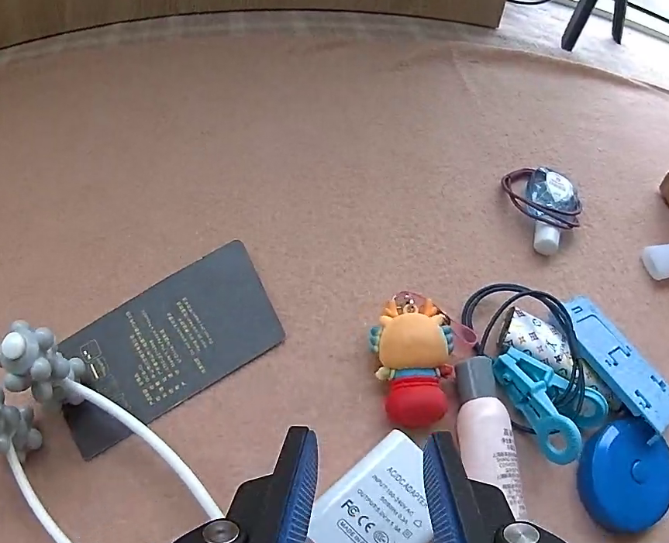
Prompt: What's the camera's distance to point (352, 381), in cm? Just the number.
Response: 17.9

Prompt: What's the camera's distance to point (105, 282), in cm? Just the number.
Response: 19.0

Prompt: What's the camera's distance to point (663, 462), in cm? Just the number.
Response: 15.8

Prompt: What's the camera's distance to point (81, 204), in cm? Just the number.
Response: 21.1

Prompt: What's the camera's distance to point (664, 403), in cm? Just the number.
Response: 16.8

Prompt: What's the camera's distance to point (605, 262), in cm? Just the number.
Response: 23.5

